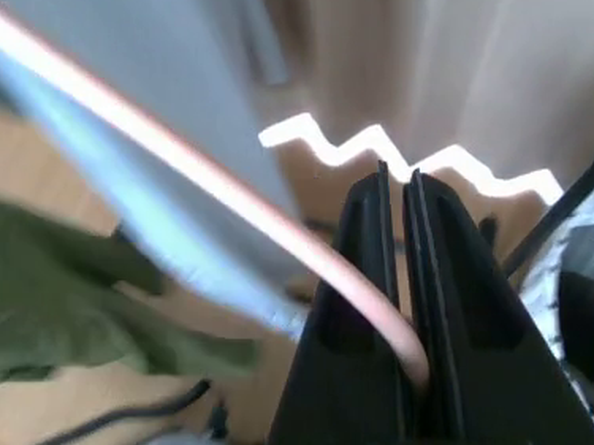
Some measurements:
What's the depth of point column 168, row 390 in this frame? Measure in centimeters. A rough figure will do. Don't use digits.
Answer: one hundred six centimetres
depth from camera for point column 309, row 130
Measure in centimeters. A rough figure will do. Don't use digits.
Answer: one hundred nineteen centimetres
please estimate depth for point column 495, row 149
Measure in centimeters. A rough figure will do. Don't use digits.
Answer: one hundred one centimetres
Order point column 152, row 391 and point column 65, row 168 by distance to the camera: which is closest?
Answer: point column 152, row 391
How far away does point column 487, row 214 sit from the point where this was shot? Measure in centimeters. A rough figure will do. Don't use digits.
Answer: one hundred eight centimetres
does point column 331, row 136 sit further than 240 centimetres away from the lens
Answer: no
